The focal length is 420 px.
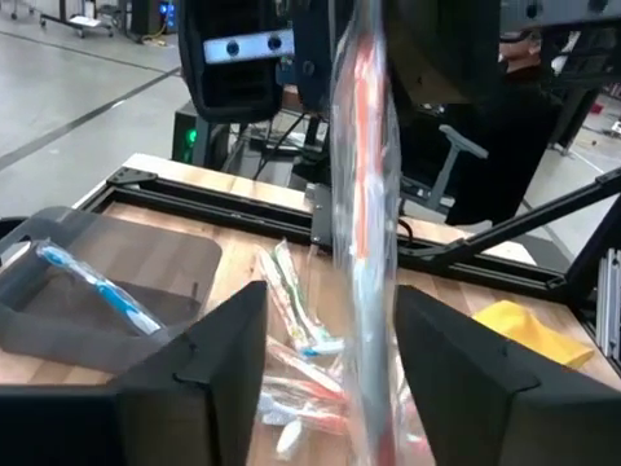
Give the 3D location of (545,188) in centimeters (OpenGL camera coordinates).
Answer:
(212.4, 40.3, -385.7)

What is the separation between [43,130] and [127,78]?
5.636 ft

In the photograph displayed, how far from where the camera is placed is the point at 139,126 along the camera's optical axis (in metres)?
3.253

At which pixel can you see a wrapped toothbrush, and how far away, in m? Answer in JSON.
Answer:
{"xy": [368, 233], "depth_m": 0.110}

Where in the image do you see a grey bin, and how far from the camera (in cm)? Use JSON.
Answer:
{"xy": [155, 266], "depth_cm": 49.4}

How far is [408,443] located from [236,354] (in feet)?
1.170

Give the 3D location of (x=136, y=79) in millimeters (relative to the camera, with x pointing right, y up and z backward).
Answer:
(-1824, 1606, -4321)

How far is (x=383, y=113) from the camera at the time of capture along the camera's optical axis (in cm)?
11.1

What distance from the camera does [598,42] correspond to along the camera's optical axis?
16.7cm

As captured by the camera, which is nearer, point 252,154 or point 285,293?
point 285,293

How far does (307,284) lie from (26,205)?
81.23 inches

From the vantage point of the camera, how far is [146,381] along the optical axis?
5.9 cm

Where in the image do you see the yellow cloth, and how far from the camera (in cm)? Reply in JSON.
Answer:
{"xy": [532, 329], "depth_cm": 53.8}

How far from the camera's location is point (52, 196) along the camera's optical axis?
216.6cm

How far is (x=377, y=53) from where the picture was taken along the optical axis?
110 millimetres

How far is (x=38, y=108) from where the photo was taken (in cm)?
311.5

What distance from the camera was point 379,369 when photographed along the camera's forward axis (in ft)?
0.346

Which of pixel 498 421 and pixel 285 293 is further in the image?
pixel 285 293

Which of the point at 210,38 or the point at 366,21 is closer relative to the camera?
the point at 366,21

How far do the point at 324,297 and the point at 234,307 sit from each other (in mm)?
470
